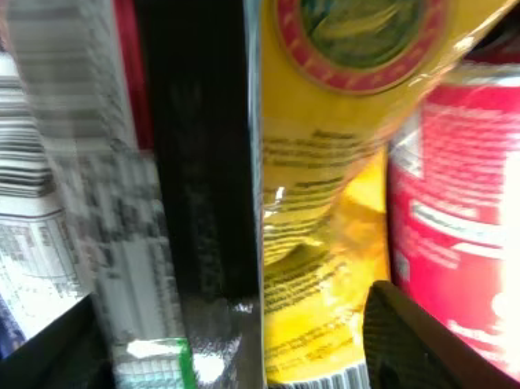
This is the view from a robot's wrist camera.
What lateral offset do the fingertips have to make up to be aligned with the yellow snack packet at (374,18)? Report lengths in mm.
Right: 22 millimeters
vertical distance from gripper axis to the yellow snack packet at (374,18) (gripper frame)? Report lengths in mm.
Up: 59 millimeters
Distance of the yellow snack packet at (374,18) from the lens? Report lengths in mm.
73 millimeters
